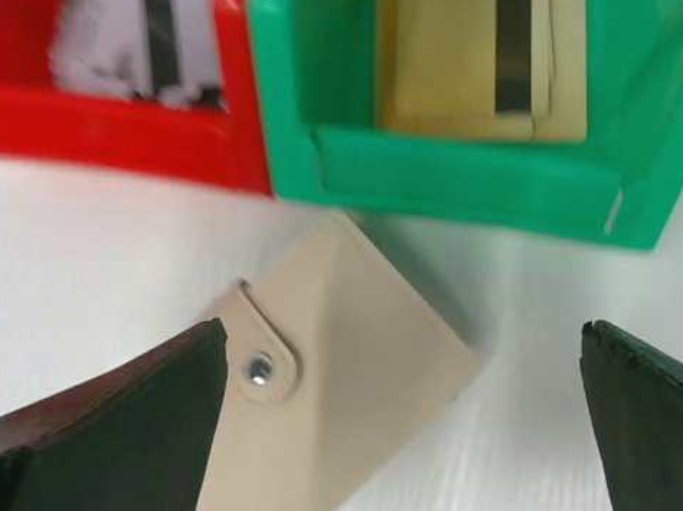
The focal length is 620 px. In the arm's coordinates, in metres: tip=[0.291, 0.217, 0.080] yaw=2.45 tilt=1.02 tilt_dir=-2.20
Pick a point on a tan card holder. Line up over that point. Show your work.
Tan card holder: pixel (349, 360)
Going straight down, the gripper lands at: (417, 335)
Error right in the picture ~ -0.022 m
Error up in the picture ~ -0.008 m
Picture right, in the arm's axes = (cos(yaw), sin(yaw)) = (cos(2.45), sin(2.45)) = (-0.770, 0.638)
Picture up, in the arm's axes = (-sin(yaw), cos(yaw)) = (-0.638, -0.770)
Move = error right * picture right + error up * picture up = -0.022 * (-0.770, 0.638) + (-0.008) * (-0.638, -0.770) = (0.022, -0.008) m
Goal = tip + move = (0.291, 0.217) + (0.022, -0.008) = (0.313, 0.209) m
Length of the move = sqrt(0.022**2 + (-0.008)**2) = 0.023 m
Lined up before moving (within 0.02 m)? 0.023 >= 0.02, so no
